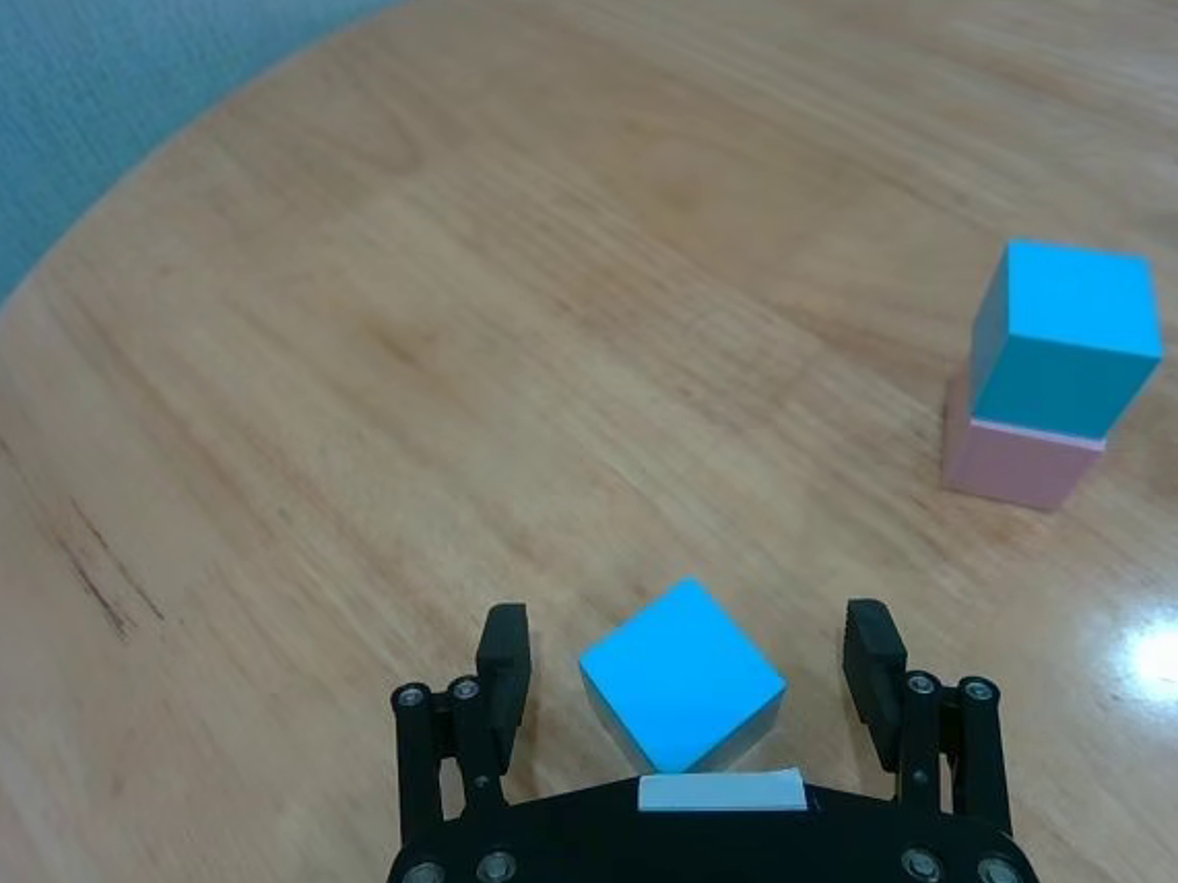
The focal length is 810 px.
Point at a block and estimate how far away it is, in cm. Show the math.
Location: (1065, 333)
Edge pixels: (1053, 433), (1081, 249)
Size in the image = √((1081 - 1053)² + (433 - 249)²) = 186 px
Physical size ≈ 4.2 cm
Distance from the camera = focal length × physical size / size in the image = 810 × 4.2 / 186 = 18.3 cm
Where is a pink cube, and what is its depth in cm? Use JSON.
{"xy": [1005, 463], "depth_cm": 19.8}
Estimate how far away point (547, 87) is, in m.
0.334
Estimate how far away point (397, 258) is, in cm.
27.7
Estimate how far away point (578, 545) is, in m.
0.210
